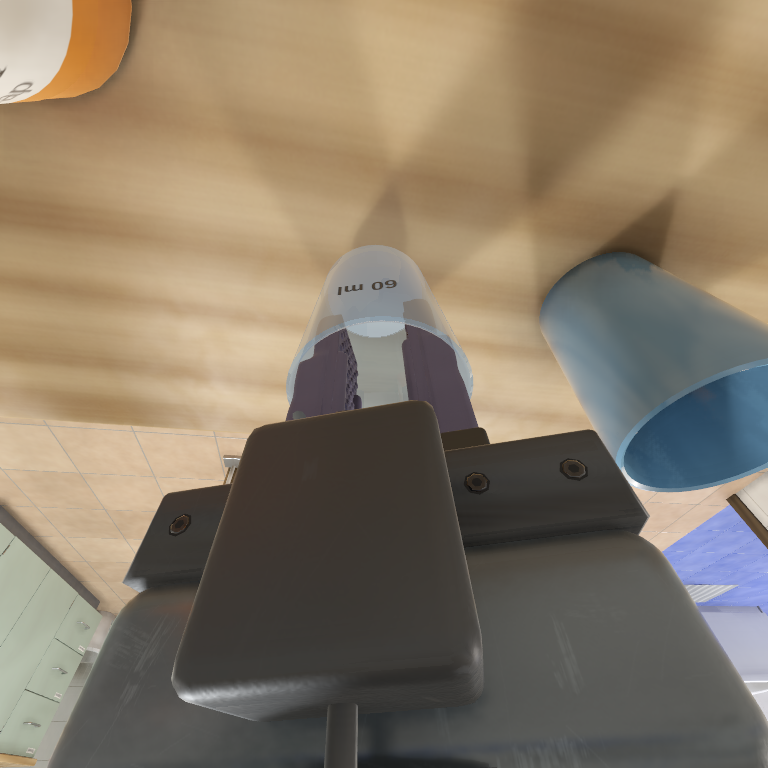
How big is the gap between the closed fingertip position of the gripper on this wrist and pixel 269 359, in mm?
99

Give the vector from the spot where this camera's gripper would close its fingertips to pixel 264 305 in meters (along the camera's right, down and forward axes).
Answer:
(-0.065, -0.023, 0.045)

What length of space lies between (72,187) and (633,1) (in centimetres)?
23.8

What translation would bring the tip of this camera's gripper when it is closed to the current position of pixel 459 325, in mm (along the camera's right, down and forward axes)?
(48, -14, 58)

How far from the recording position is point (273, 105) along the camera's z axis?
5.67 inches

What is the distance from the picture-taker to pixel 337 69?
0.138 metres

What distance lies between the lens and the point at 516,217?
0.576 ft

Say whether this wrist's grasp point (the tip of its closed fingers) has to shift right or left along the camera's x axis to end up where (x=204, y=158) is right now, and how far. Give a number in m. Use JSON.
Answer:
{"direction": "left", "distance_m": 0.076}

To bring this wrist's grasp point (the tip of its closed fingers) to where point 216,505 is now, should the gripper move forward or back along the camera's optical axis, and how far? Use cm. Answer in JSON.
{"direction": "back", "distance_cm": 8.1}

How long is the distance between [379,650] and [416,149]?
17.7 centimetres

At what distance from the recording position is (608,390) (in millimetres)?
144

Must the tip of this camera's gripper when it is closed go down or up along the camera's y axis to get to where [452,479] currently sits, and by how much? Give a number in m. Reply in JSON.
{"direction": "down", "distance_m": 0.040}

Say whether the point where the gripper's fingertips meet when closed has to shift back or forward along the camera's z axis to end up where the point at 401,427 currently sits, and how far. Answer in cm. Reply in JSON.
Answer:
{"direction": "back", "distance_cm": 10.4}

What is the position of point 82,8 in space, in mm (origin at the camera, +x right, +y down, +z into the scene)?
(-87, -108, 102)

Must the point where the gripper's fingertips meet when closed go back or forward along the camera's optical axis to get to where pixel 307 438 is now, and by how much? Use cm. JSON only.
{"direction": "back", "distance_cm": 10.2}

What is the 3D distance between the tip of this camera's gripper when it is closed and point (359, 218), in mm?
62

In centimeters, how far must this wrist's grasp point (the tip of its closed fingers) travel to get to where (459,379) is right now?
6.1

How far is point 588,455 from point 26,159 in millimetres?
237

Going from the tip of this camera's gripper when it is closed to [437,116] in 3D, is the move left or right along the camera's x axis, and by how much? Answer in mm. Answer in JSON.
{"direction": "right", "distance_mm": 25}

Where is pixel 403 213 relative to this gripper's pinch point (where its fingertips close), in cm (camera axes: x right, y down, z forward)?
(1.2, -6.1, 1.6)
